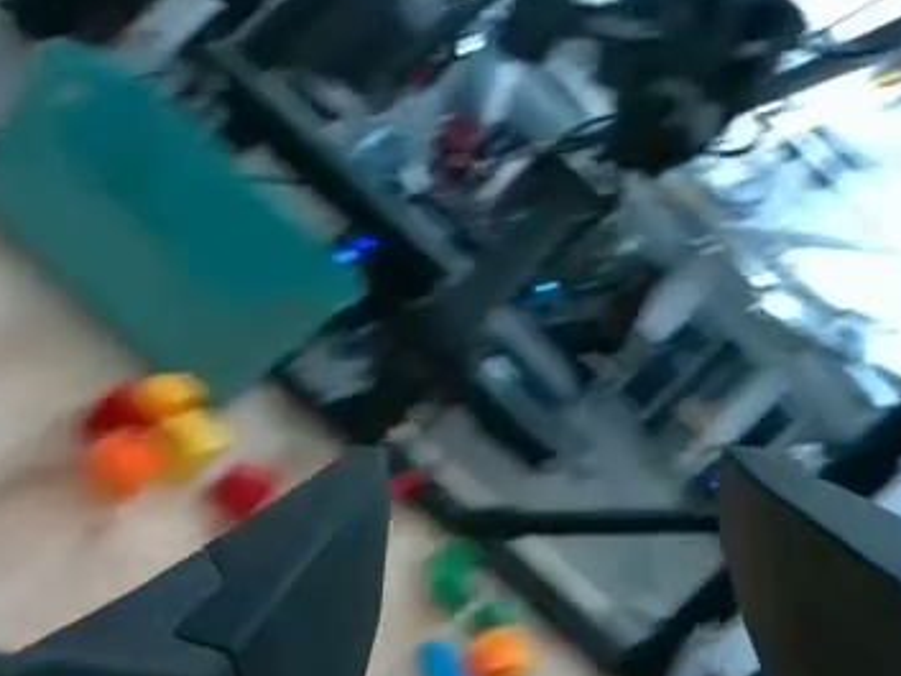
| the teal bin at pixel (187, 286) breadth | 9.7 inches |
